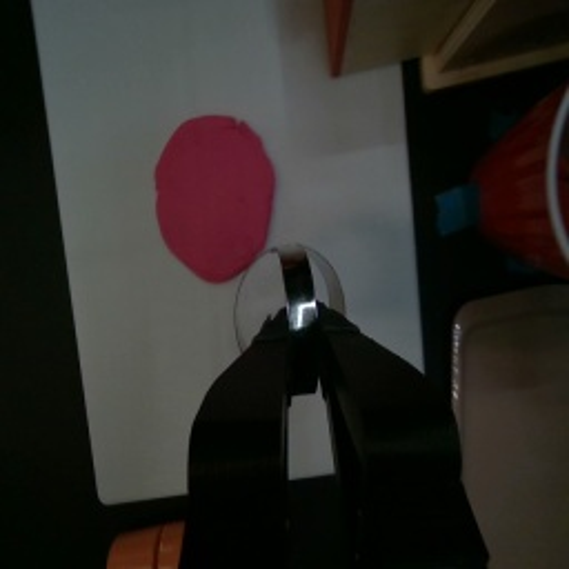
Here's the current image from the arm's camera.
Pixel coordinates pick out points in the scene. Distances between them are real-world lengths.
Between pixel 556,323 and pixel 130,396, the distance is 0.330 m.
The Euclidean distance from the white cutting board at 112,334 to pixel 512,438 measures 0.316 m.
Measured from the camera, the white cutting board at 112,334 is 0.278 m away.
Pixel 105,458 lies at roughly 0.280 m from the camera.
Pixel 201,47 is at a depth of 0.269 m.
